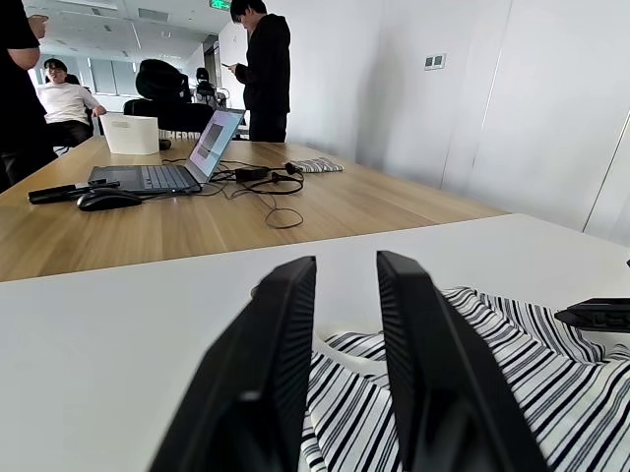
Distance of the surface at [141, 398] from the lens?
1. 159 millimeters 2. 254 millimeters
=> 2. 254 millimeters
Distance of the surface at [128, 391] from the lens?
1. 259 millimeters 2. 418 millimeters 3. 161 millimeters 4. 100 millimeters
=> 1. 259 millimeters
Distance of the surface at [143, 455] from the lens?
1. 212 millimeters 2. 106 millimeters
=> 1. 212 millimeters
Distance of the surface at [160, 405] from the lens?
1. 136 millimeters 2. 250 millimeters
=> 2. 250 millimeters
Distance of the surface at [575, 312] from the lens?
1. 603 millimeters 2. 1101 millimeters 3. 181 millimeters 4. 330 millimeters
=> 4. 330 millimeters
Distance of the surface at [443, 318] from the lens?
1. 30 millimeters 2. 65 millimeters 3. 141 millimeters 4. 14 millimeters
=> 2. 65 millimeters
